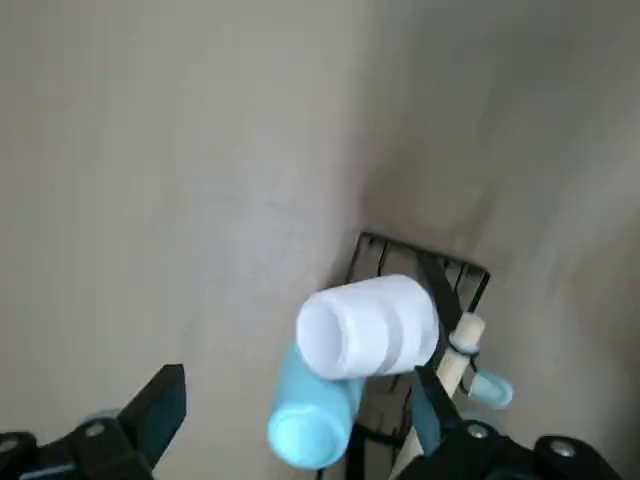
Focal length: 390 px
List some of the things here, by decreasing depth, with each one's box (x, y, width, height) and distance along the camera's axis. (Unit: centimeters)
black wire rack: [344, 231, 147, 249], 38.4 cm
light blue cup: [268, 344, 97, 125], 25.4 cm
white plastic cup: [296, 275, 143, 104], 25.3 cm
light blue cup: [469, 370, 45, 39], 24.1 cm

